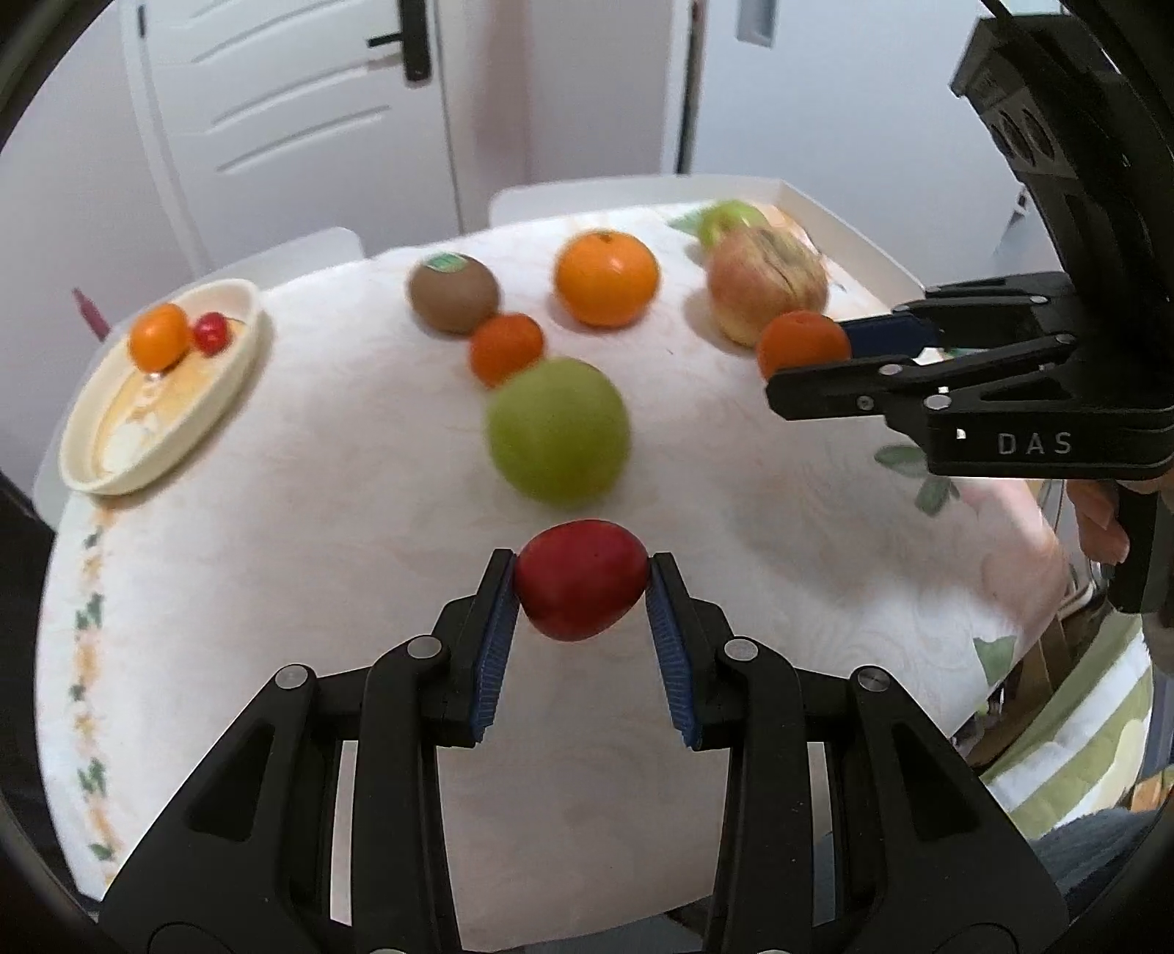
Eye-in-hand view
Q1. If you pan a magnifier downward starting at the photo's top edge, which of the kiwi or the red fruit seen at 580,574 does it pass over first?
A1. the kiwi

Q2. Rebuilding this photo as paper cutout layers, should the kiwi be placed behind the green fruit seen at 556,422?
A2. yes

